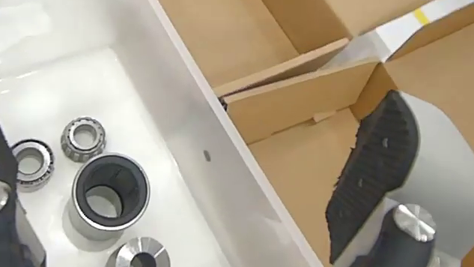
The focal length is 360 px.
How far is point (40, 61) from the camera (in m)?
0.329
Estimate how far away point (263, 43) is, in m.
0.424
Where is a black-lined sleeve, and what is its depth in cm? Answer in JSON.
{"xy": [111, 193], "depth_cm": 29.6}
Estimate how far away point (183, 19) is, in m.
0.404
